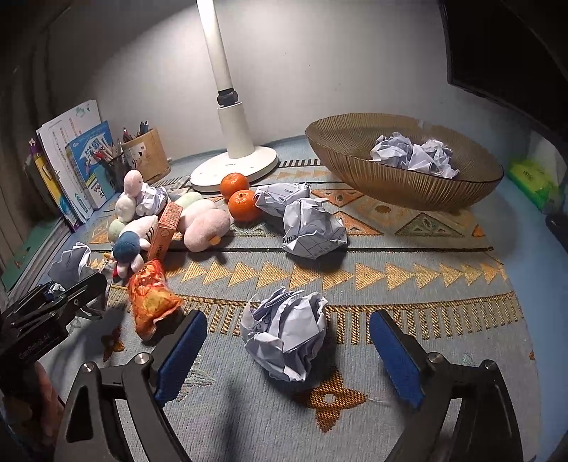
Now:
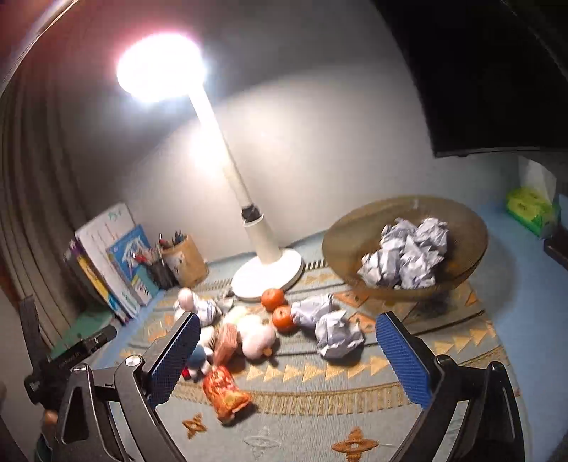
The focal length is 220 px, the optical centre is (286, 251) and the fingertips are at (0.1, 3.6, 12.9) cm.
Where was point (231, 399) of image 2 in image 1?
[154, 302]
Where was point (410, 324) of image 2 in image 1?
[407, 235]
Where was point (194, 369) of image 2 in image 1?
[123, 265]
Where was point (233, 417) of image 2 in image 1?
[154, 330]
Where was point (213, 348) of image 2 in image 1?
[150, 240]
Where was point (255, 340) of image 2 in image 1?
[201, 225]
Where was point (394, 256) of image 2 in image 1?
[394, 160]
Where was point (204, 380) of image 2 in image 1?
[130, 278]
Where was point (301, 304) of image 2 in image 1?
[269, 187]
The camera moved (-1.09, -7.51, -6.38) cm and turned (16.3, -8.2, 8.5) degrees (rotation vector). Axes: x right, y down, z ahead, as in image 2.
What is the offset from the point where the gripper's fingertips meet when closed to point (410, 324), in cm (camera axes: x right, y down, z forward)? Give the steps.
Match in image 1: (407, 235)
Lens distortion: too large to triangulate
Estimated depth: about 23.8 cm
Right of the camera: about 15.9 cm
Down from the camera: about 9.3 cm
From the fingertips = (right, down, depth) - fingertips = (15.9, 9.3, 23.8) - (0.1, 3.6, 12.9) = (15.8, 5.7, 10.9) cm
If I closed now, would that point be between the fingertips? no
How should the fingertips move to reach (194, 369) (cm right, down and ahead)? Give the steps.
Match in image 1: (123, 265)
Lens distortion: too large to triangulate
Estimated depth: about 26.9 cm
Right of the camera: about -13.7 cm
Down from the camera: about 17.3 cm
From the fingertips = (right, down, depth) - fingertips = (-13.7, 17.3, 26.9) - (0.1, 3.6, 12.9) = (-13.8, 13.7, 14.0) cm
If I closed now, would that point be between the fingertips? no
